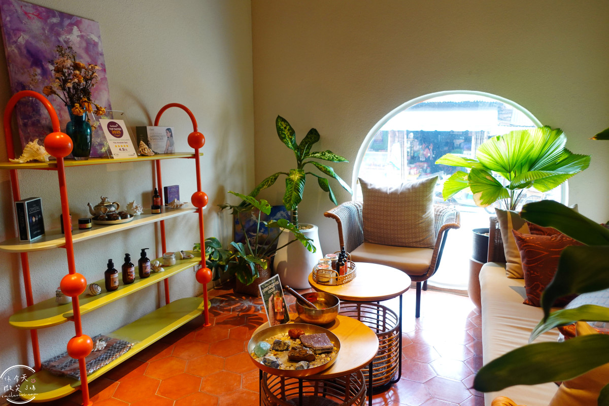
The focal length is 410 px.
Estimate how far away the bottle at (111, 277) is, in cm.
203.2
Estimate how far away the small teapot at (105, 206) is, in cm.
220.0
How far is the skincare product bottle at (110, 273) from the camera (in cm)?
203.2
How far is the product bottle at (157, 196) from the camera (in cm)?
242.5
